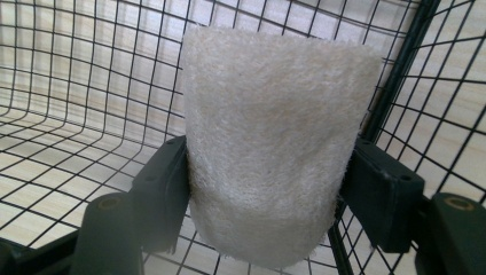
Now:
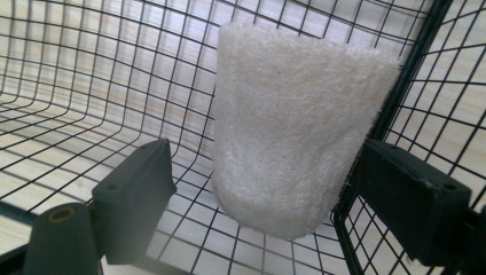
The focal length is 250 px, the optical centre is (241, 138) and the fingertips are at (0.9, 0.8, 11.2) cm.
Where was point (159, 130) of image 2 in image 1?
[142, 135]
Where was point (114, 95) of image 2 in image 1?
[93, 101]
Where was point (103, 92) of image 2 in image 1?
[82, 97]
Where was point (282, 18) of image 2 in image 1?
[264, 14]
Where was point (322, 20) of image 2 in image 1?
[307, 13]
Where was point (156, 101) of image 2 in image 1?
[137, 105]
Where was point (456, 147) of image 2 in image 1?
[454, 145]
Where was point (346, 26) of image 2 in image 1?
[333, 20]
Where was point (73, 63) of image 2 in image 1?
[49, 68]
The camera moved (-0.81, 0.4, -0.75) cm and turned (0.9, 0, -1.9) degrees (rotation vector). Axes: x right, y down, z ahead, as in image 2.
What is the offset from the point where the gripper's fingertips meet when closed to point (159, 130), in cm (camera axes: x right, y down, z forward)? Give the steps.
In image 1: (142, 135)
Lens distortion: small
Without the rotation = (142, 135) rotated by (-0.9, 0, 1.9) degrees = (142, 136)
Shift in x = 142 - 159 = -17 px
Pixels from centre = 142 - 241 = -99 px
Depth = (focal length * move right - pixels from centre * move ahead) / shift = (250 * (-0.81) - (-99) * (-0.75)) / (-17) = (-202.5 - 74.25) / (-17) = -276.75 / (-17) = 16.3 cm
Right of the camera = (x - centre x) * depth / focal length = (159 - 241) * 16.3 / 250 = -5.3 cm
Down from the camera = (y - centre y) * depth / focal length = (130 - 138) * 16.3 / 250 = -0.5 cm
From the fingertips = (right, down, depth) - fingertips = (-5.3, -0.5, 16.3) - (0.9, 0.8, 11.2) = (-6.2, -1.3, 5.1) cm
Between the fingers? no
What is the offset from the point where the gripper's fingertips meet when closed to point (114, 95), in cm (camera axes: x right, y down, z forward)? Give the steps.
In image 1: (93, 101)
Lens distortion: small
Without the rotation = (93, 101) rotated by (-0.9, 0, 1.9) degrees = (95, 100)
Shift in x = 95 - 114 = -19 px
Pixels from centre = 95 - 241 = -146 px
Depth = (focal length * move right - pixels from centre * move ahead) / shift = (250 * (-0.81) - (-146) * (-0.75)) / (-19) = (-202.5 - 109.5) / (-19) = -312 / (-19) = 16.4 cm
Right of the camera: about -8.5 cm
Down from the camera: about -2.8 cm
From the fingertips = (right, down, depth) - fingertips = (-8.5, -2.8, 16.4) - (0.9, 0.8, 11.2) = (-9.4, -3.6, 5.2) cm
Between the fingers? no
